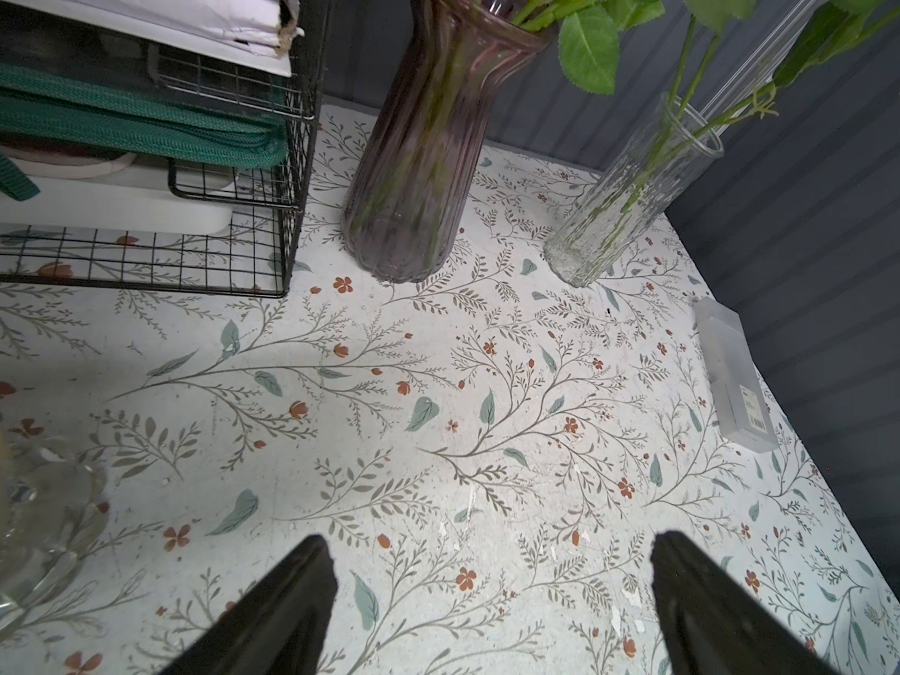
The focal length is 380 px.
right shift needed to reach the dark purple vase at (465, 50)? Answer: Nope.
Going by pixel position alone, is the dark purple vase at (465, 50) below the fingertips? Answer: Nope.
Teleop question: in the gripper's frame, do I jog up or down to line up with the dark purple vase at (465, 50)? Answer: It's up in the gripper's frame.
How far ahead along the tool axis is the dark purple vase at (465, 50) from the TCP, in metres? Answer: Still 0.19m.
